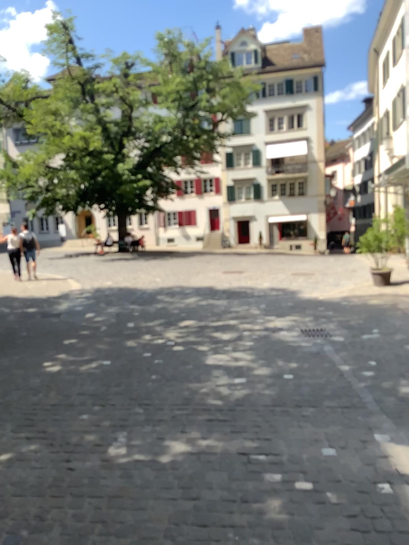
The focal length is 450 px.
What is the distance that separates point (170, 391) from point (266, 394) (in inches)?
33.8

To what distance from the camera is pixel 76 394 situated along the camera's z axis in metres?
4.04

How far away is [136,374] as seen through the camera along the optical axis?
14.9 feet

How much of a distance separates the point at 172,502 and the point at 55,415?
5.20 feet

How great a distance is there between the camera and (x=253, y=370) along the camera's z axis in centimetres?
465

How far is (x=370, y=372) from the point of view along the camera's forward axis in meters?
4.43

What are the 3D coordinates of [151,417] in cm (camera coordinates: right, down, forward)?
(-42, 114, 352)

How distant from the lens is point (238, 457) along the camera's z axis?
2.85 metres

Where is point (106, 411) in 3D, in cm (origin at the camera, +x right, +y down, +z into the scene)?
(-80, 114, 366)

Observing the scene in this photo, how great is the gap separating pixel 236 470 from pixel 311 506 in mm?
518

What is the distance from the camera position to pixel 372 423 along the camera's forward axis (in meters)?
3.30

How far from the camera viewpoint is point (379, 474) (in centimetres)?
261

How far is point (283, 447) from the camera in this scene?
9.78ft

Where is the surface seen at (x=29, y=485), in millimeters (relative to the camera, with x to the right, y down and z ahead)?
(-1007, 1232, 2586)

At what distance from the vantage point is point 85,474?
2684 mm
